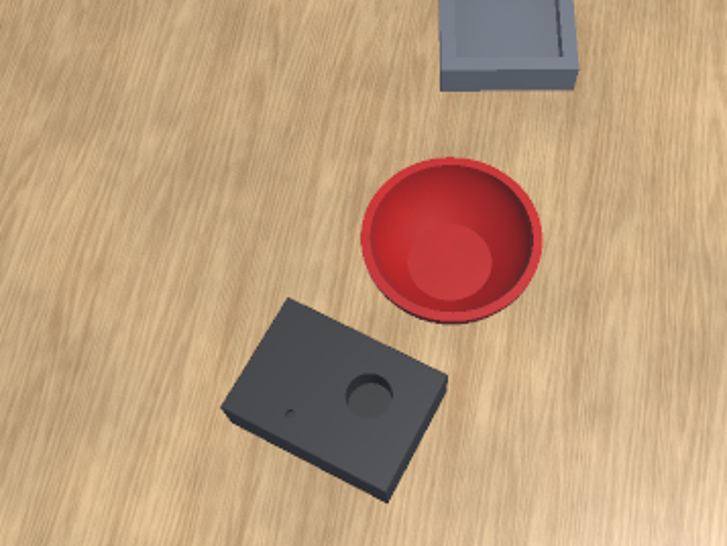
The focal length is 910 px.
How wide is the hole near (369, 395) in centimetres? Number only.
2.2

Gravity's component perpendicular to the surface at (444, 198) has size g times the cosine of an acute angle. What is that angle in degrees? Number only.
50

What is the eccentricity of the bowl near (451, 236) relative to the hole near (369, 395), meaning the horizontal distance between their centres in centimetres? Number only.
9.0

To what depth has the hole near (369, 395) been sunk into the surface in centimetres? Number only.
1.6

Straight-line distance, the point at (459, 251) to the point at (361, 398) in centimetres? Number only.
9.7

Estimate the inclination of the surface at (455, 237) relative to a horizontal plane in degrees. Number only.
0

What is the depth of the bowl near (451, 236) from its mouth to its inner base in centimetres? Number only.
2.9

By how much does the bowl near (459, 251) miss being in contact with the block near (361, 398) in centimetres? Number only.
1.9

